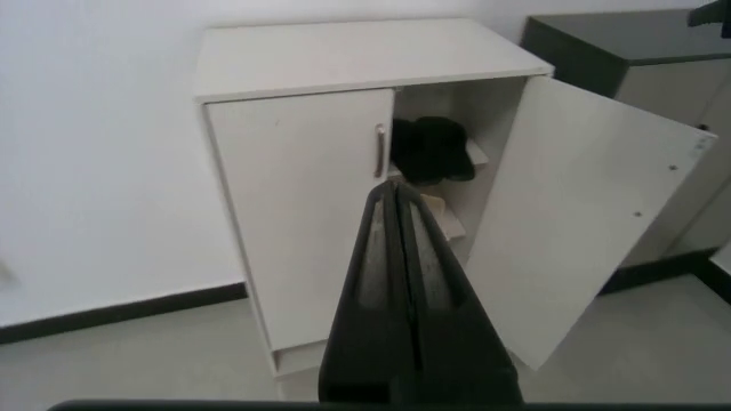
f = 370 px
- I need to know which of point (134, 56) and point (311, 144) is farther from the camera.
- Point (134, 56) is deeper.
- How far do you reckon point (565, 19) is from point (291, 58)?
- About 64.4 centimetres.
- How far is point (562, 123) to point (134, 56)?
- I'd say 76.8 centimetres.
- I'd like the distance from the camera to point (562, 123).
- 60.8 centimetres, roughly.
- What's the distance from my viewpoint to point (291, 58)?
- The depth is 56.7 centimetres.
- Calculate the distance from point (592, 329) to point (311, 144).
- Just about 116.7 centimetres.
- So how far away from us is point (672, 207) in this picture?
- I'd estimate 101.1 centimetres.
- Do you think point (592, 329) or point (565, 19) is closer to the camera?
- point (565, 19)
